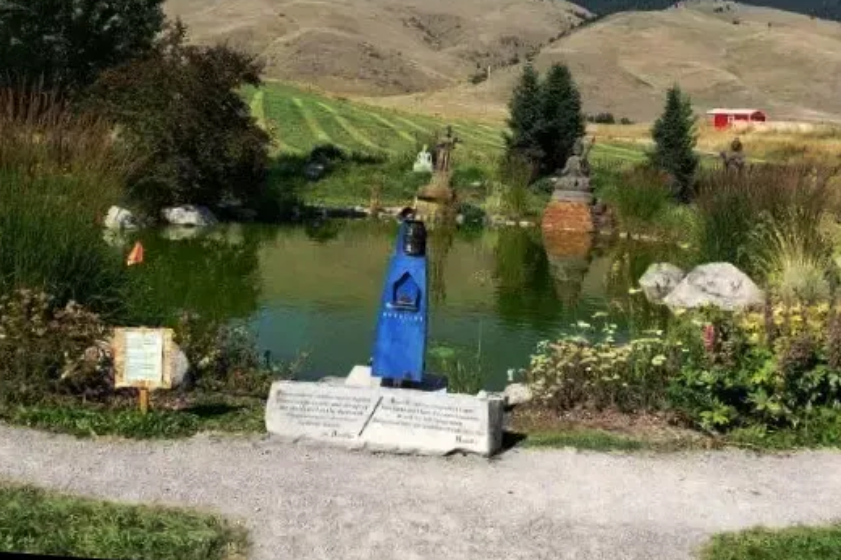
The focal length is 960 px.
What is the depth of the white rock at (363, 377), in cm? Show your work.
Edges: (345, 377), (381, 380)
True size ≈ 20.0 cm
Apparent size = √((381 − 345)² + (380 − 377)²) = 36 px
Depth = focal length × true size ÷ apparent size = 960 × 20.0 ÷ 36 = 533.3 cm
